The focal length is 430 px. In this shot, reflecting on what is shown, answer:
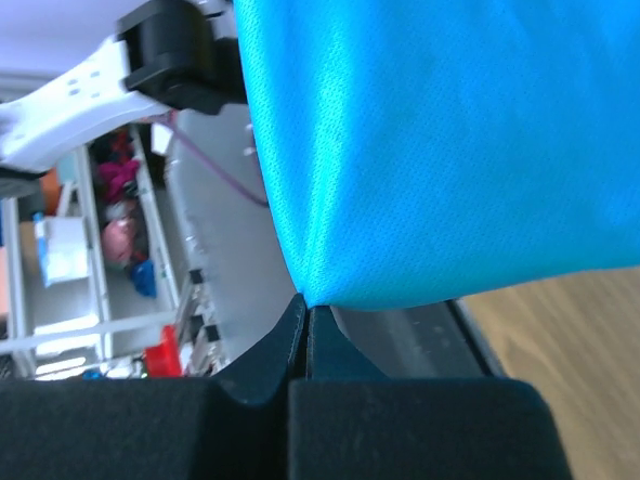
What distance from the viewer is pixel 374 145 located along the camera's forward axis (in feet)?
0.448

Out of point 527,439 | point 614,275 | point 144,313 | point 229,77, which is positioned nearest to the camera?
point 527,439

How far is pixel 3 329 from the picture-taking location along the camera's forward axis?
1.776 metres

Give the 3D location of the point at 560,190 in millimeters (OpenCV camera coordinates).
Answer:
(79, -16, 137)

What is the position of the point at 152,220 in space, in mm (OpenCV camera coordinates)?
(-880, -102, 2240)

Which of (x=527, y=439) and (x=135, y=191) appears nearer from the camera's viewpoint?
(x=527, y=439)

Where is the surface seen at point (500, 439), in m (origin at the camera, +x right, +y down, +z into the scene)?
(0.013, 0.015, 0.030)

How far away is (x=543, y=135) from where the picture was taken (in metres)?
0.139

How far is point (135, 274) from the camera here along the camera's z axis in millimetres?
2190

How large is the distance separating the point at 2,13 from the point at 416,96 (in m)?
0.669

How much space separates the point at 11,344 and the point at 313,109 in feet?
6.274

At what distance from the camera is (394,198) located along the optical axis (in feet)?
0.444

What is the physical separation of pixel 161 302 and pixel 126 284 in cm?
23.3

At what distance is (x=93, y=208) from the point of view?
219.7cm

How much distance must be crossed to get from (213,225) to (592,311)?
2.024 feet

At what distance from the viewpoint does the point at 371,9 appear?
14.1 cm

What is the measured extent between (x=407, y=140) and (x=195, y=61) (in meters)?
0.287

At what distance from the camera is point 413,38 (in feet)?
0.461

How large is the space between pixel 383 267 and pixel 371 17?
3.25 inches

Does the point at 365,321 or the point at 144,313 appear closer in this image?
the point at 365,321

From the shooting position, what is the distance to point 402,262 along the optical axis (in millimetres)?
133

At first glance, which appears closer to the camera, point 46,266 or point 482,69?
point 482,69

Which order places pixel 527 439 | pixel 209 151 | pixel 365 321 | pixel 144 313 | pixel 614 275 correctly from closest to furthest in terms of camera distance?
pixel 527 439, pixel 614 275, pixel 365 321, pixel 209 151, pixel 144 313
